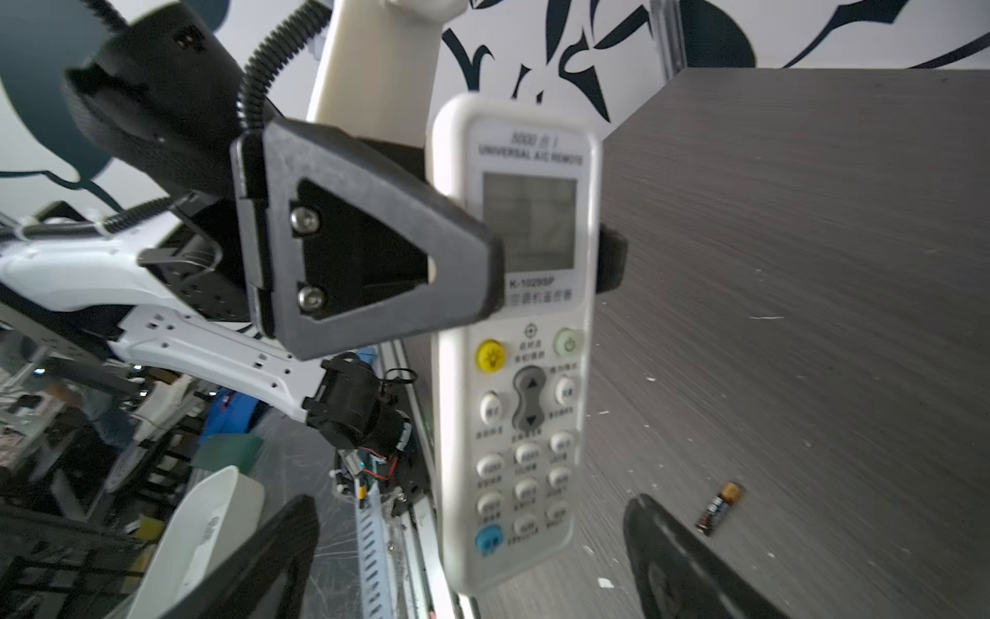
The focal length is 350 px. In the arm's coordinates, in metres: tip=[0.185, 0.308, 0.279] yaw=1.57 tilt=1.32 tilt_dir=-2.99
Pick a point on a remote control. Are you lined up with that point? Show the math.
Remote control: at (514, 375)
Where the gripper would land if lowered straight down: (467, 511)
Error right in the picture ≈ 0.025 m
Error up in the picture ≈ 0.022 m
Picture right, in the arm's axes = (cos(yaw), sin(yaw)) = (cos(1.57), sin(1.57)) = (0.001, 1.000)
Picture up, in the arm's axes = (-sin(yaw), cos(yaw)) = (-1.000, 0.001)
Move = error right × picture right + error up × picture up = 0.025 × (0.001, 1.000) + 0.022 × (-1.000, 0.001) = (-0.022, 0.025) m
New position = tip + move = (0.185, 0.308) + (-0.022, 0.025) = (0.163, 0.333) m
Length of the move = √((-0.022)² + 0.025²) = 0.033 m
Lined up (within 0.02 m)? 0.033 ≥ 0.02, so no
